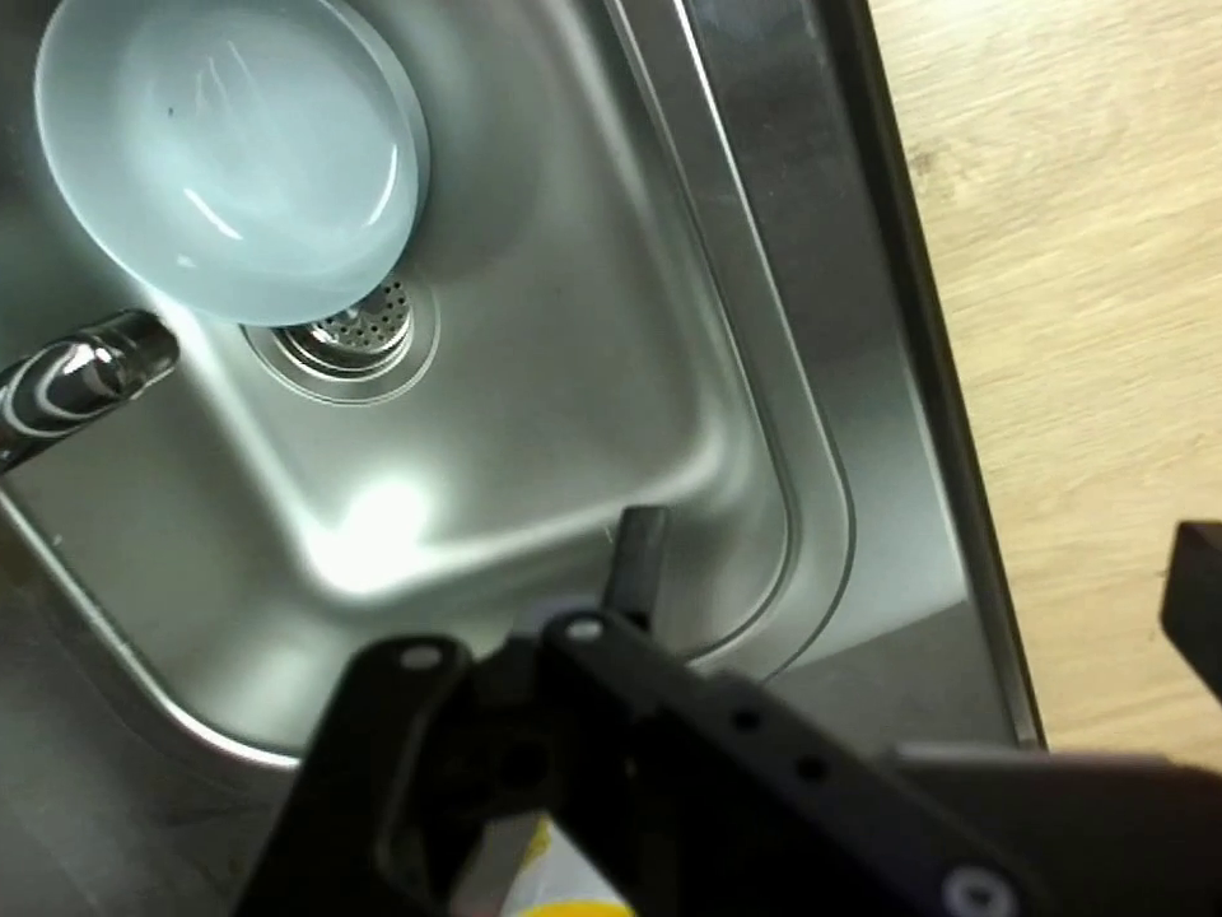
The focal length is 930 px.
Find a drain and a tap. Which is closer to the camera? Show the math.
Drain: pixel (351, 358), depth ≈ 56.9 cm
Tap: pixel (57, 390), depth ≈ 29.5 cm
Depths: 29.5 < 56.9
Closer to the camera: tap
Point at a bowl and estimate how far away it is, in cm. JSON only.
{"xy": [233, 131], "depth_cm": 50.1}
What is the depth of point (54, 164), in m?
0.468
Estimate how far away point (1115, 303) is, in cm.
41.8
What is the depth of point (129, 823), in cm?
53.6
